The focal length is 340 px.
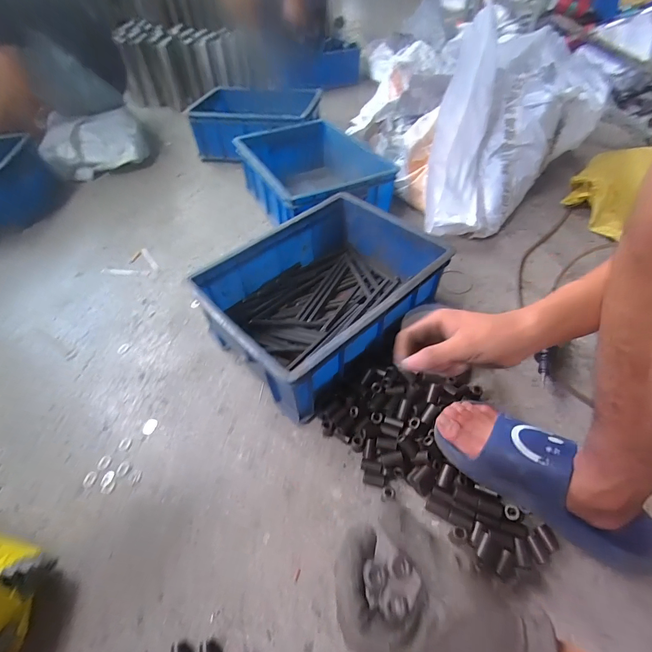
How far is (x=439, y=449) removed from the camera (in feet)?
1.60

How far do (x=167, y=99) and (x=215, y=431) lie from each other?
71.06 inches

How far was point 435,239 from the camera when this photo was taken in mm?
853

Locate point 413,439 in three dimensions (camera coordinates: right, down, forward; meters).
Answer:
(0.129, 0.168, 0.505)

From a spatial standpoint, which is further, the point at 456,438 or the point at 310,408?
the point at 310,408

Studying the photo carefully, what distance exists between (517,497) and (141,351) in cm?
67.6

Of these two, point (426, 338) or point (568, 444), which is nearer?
point (426, 338)

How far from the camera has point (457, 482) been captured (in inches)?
18.59

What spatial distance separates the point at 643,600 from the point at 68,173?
165.3cm

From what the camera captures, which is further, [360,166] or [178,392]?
[360,166]

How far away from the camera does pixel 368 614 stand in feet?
0.75

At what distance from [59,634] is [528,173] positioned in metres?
1.25

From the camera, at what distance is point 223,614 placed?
1.348ft

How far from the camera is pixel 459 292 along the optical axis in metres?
0.75

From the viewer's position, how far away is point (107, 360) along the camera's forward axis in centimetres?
66.6

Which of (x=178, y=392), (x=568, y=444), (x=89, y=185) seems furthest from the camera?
(x=89, y=185)

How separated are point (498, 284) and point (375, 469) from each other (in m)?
0.51

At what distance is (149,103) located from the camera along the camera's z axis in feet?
5.52

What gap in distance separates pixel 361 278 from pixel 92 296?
60.7 centimetres

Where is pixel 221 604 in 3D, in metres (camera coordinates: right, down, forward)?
(-0.128, 0.341, 0.418)

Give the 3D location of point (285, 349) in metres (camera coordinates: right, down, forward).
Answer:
(-0.075, 0.044, 0.632)

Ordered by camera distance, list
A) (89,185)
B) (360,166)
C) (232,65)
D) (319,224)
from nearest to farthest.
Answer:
(319,224) → (360,166) → (89,185) → (232,65)

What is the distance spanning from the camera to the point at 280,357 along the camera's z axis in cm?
64.1
